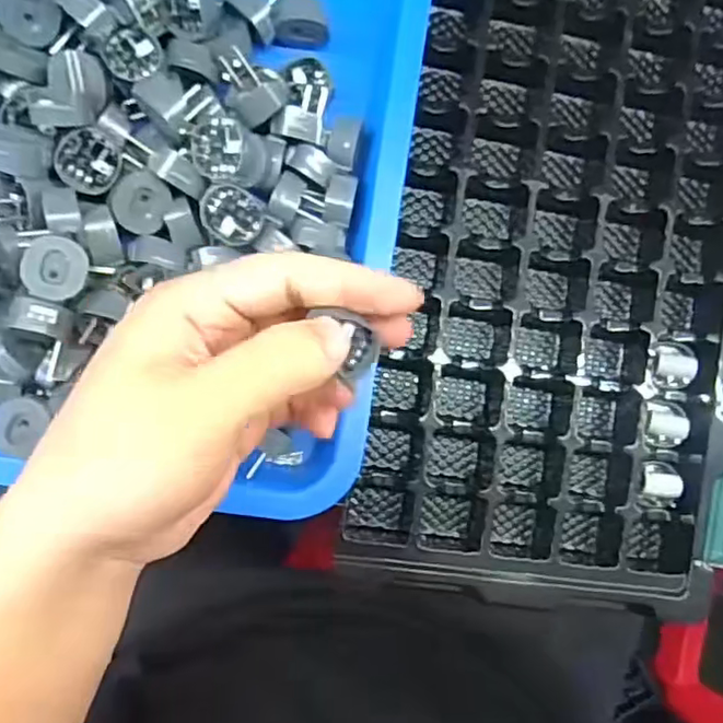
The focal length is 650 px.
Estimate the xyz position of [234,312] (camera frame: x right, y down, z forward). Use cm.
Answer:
(-4.3, -1.6, 23.0)

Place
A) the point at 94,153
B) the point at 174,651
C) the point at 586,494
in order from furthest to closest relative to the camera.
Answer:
the point at 174,651
the point at 586,494
the point at 94,153

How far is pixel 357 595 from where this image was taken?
42.7 centimetres

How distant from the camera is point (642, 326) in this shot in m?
0.339

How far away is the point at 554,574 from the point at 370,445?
0.388 ft

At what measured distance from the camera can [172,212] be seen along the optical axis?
326mm

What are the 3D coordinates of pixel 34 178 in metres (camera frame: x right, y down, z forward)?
(-0.145, -0.080, 0.307)

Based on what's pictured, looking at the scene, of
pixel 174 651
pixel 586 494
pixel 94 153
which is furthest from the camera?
pixel 174 651

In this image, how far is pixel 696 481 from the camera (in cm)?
33.0

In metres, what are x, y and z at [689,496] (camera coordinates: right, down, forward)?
(0.176, 0.073, 0.332)

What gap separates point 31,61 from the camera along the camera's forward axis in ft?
1.062

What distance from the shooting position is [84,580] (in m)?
0.222

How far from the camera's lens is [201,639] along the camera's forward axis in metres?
0.408

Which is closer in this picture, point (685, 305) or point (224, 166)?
point (224, 166)

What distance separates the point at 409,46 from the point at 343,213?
8.7cm

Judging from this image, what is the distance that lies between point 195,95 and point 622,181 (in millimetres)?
233

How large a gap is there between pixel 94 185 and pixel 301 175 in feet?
0.315

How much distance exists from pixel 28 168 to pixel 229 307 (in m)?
0.145

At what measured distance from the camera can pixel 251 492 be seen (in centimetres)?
32.0

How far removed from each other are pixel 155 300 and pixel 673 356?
276mm

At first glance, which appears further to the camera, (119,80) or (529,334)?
(529,334)

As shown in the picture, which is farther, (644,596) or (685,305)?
(685,305)

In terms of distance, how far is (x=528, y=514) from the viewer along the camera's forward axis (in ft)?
1.164
